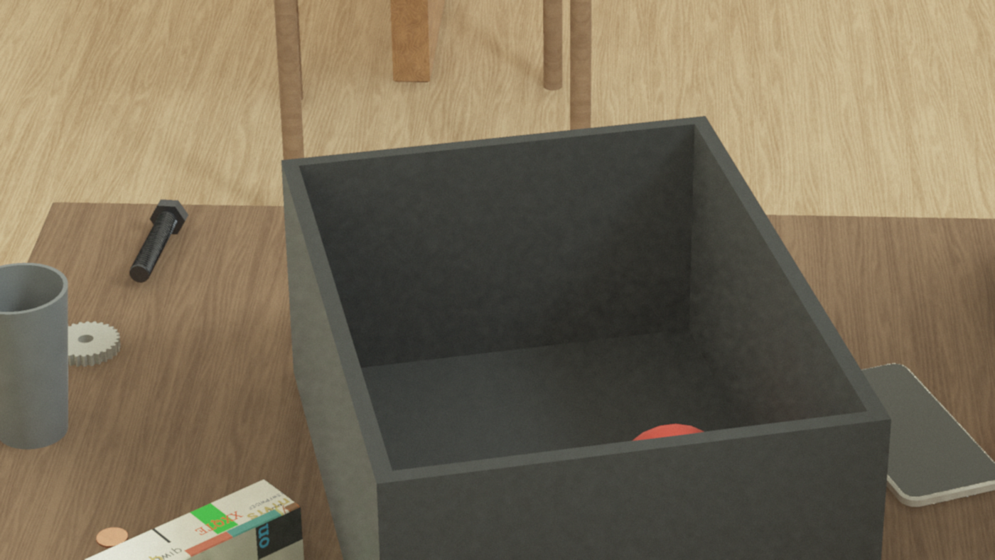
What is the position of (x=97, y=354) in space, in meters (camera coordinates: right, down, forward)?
(-0.287, 0.053, 1.925)

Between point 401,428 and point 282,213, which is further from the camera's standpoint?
point 282,213

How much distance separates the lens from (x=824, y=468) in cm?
155.1

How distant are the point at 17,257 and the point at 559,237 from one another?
1756 mm

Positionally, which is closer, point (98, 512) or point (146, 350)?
point (98, 512)

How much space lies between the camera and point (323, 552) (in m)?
1.726

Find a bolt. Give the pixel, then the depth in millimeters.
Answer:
[158,237], 2052 millimeters

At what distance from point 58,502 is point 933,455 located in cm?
58.4

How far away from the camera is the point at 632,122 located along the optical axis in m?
3.835

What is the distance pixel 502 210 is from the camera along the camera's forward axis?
1.875 meters

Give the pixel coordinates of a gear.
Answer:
(92, 343)

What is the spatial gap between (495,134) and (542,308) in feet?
6.233

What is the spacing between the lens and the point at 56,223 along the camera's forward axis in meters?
2.112

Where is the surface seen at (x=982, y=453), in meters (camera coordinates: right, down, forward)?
(0.326, 0.116, 1.801)

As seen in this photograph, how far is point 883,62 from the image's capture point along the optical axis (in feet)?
13.108

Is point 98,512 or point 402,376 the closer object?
point 98,512

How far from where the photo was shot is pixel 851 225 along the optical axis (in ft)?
6.868

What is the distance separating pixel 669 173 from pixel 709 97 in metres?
2.033

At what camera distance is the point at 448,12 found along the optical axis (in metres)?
4.172
